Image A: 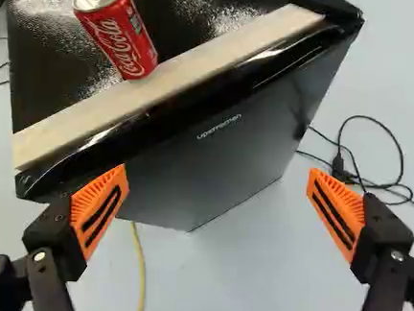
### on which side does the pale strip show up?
left

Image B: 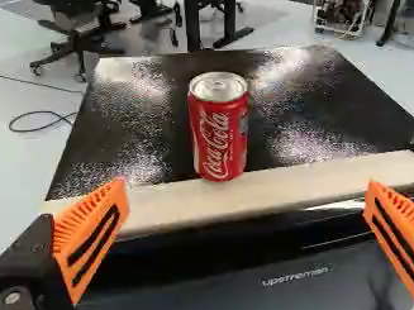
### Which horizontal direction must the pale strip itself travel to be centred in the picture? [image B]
left

